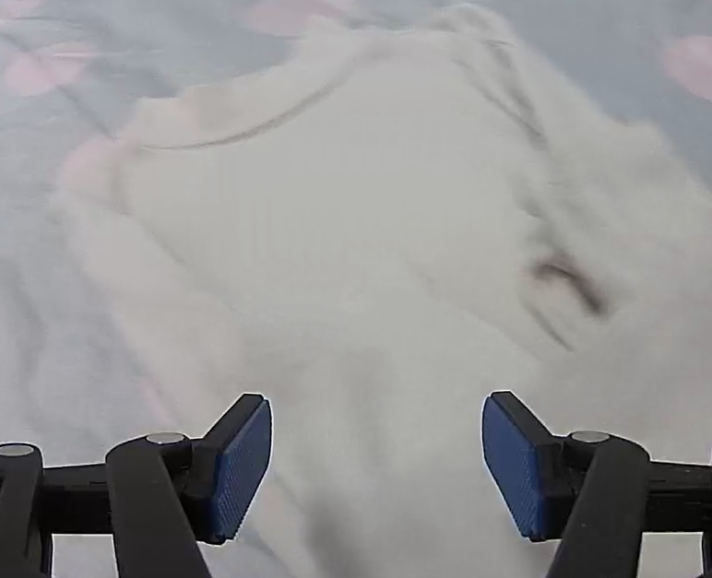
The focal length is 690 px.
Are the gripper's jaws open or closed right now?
Open
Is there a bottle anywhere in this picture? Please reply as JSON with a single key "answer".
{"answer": "no"}
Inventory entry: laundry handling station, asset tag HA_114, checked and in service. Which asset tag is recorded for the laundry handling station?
The asset tag recorded for the station is HA_114.
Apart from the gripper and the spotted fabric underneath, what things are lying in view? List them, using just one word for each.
Garment
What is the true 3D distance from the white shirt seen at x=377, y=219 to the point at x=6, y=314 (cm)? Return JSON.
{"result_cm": 18}
